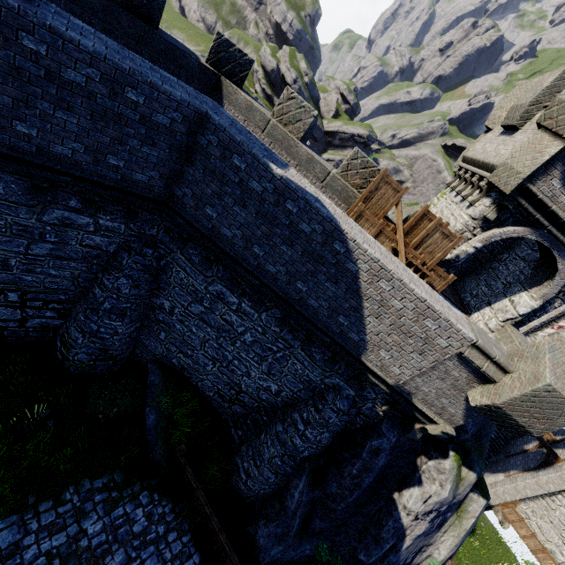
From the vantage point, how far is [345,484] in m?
9.91

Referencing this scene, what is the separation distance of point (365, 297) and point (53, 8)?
8.25m

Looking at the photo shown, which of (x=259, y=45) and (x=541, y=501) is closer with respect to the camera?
(x=541, y=501)

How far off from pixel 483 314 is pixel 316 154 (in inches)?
371

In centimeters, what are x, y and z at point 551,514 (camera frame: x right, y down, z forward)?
(1859, 1602, 1953)

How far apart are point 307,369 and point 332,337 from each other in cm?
218

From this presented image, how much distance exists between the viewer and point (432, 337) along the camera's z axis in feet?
23.4

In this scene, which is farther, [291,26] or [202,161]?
[291,26]

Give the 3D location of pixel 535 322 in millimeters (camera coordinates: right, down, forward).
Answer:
(18256, 2899, 20391)

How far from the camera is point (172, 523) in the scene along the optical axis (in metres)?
9.57

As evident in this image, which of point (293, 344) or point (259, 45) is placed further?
point (259, 45)

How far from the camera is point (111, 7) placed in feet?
24.2

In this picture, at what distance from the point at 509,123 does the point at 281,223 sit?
975 cm

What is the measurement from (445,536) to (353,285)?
12250 millimetres

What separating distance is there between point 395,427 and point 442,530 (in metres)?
6.38

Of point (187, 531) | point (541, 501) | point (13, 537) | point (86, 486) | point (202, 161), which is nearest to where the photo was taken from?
point (202, 161)

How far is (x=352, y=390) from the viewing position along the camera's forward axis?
9.42 m

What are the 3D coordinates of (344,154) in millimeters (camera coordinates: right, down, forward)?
(13542, -27949, 61469)

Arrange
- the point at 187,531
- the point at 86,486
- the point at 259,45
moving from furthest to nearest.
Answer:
the point at 259,45
the point at 187,531
the point at 86,486

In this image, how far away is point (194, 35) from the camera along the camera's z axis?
54.9 meters

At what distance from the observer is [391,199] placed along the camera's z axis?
958 cm

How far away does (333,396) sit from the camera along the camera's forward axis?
9.58 metres

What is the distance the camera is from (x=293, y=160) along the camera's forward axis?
998 cm
